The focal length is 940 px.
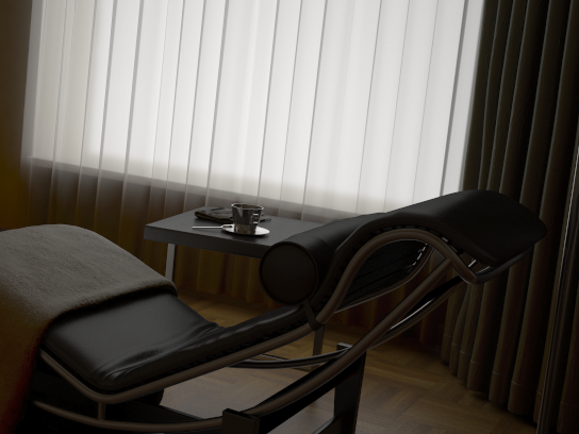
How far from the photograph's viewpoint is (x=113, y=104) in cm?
415

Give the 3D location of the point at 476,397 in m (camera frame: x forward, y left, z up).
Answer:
(3.23, -0.62, -0.60)

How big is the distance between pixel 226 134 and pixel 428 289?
2305 mm

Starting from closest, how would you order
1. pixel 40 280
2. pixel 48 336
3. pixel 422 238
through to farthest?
1. pixel 422 238
2. pixel 48 336
3. pixel 40 280

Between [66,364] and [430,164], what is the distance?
1.88 m

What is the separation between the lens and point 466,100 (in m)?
3.50

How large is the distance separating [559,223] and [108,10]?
7.28ft

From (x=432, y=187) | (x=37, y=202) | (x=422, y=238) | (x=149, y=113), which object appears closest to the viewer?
(x=422, y=238)

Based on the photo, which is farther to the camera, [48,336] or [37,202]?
[37,202]

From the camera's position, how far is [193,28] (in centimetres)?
395

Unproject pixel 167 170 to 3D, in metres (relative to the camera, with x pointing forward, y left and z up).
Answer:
(4.09, 0.54, 0.20)

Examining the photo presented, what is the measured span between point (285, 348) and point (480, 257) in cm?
190

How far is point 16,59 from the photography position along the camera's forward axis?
4.47 meters

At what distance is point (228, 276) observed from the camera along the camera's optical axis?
13.2ft

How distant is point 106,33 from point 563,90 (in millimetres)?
2107

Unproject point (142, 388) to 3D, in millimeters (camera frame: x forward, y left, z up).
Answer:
(2010, 317, -369)

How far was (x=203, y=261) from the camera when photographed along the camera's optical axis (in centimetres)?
401

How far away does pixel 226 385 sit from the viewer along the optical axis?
3041 mm

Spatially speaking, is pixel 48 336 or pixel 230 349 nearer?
pixel 230 349

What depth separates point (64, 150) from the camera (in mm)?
4263

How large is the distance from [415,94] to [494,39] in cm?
43

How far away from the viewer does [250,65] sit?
3.89 meters

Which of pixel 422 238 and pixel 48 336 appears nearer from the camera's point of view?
pixel 422 238
